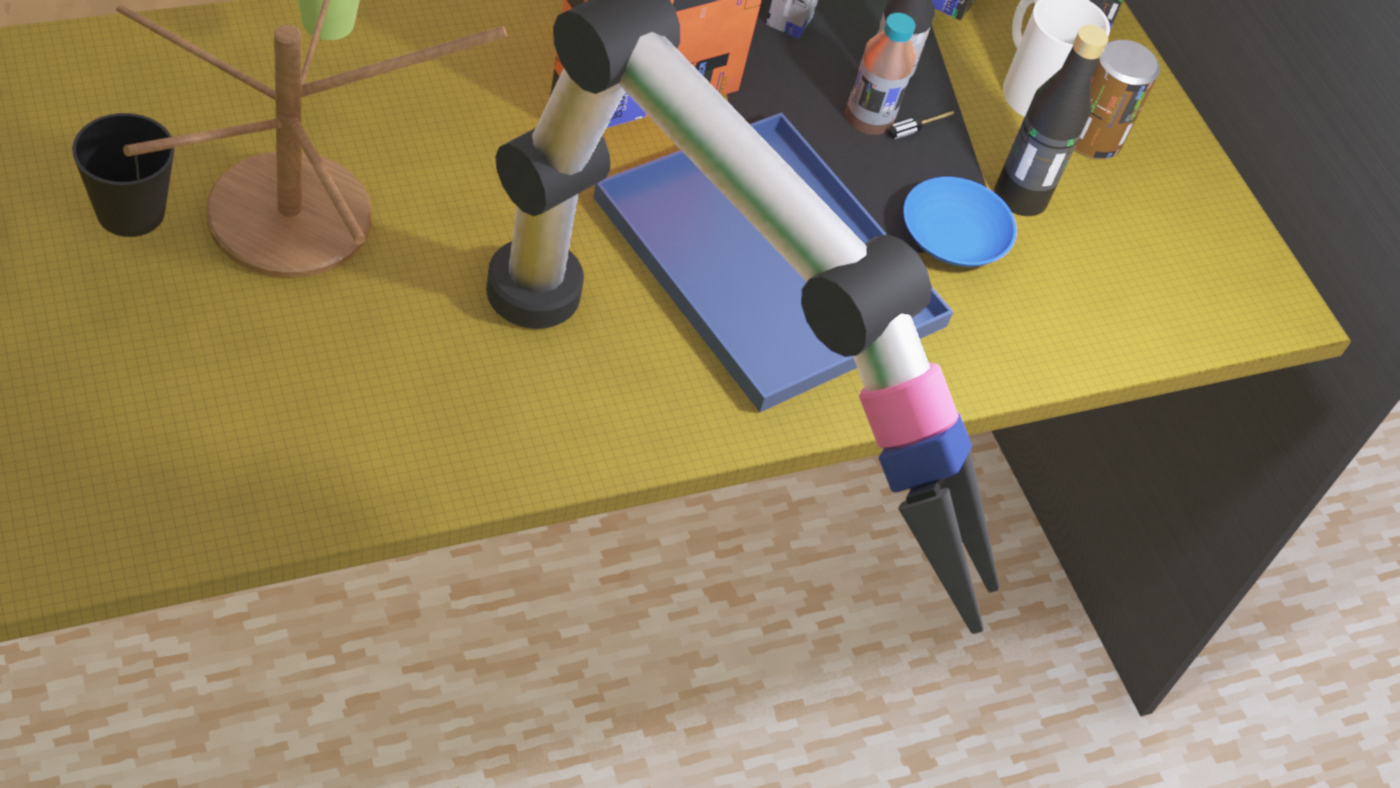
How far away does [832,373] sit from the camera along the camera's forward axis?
1.790 meters

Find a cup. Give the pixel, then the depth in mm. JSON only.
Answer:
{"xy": [111, 163], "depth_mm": 1677}

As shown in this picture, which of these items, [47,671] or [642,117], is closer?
[642,117]

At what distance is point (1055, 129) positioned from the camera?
1.874m

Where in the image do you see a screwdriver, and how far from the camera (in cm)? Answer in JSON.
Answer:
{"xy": [911, 126], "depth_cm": 200.9}

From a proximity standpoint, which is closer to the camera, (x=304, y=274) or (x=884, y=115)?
(x=304, y=274)

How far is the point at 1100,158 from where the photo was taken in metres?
2.042

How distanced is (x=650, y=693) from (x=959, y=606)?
3.951ft

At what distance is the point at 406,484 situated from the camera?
165.2 cm

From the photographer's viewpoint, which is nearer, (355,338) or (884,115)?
(355,338)

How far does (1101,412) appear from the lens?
104.32 inches

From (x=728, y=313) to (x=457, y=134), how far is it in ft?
1.129

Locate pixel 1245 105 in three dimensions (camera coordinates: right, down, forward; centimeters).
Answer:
(64.9, -34.3, 222.2)

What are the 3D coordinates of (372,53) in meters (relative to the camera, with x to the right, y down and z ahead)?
(-0.343, -0.357, 1.959)

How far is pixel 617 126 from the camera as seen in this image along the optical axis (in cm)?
195.5

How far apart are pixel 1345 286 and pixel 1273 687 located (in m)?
0.869

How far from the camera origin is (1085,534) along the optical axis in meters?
2.753

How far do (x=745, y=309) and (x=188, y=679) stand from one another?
108.5cm

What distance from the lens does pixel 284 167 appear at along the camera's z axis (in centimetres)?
173.7
